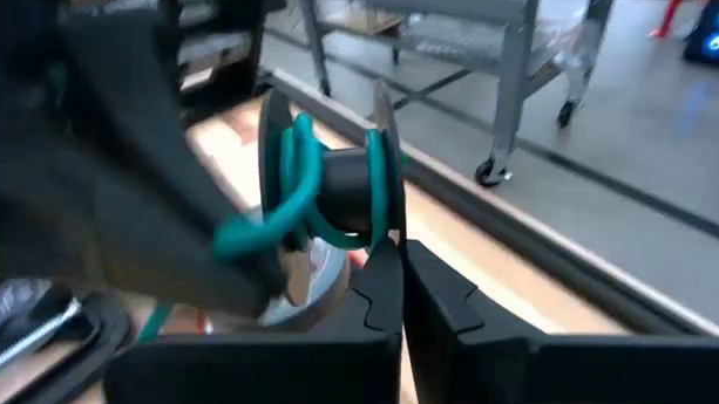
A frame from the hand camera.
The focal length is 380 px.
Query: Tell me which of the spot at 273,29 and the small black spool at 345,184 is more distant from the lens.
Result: The spot at 273,29.
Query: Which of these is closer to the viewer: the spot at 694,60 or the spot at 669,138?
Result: The spot at 669,138.
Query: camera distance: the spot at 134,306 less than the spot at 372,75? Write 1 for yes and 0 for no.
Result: 1
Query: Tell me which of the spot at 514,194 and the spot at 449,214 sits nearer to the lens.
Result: The spot at 449,214.
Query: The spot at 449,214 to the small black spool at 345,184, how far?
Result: 0.8 ft.
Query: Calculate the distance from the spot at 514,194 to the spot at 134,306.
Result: 4.7 ft.
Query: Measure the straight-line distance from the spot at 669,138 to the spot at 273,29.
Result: 10.4 ft.
